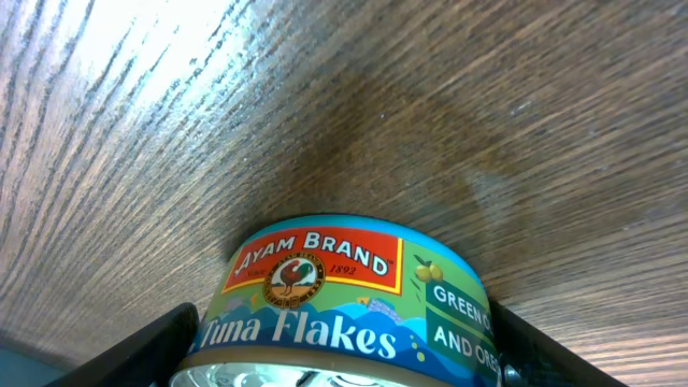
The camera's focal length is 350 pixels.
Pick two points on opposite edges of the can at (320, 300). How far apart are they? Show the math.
Real span ~ 6.3 cm
Endpoints: (212, 300), (487, 300)
Span in pixels = 487 - 212 = 275 px
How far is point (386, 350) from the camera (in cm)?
5.8
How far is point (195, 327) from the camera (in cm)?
9.0
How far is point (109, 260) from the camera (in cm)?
11.3
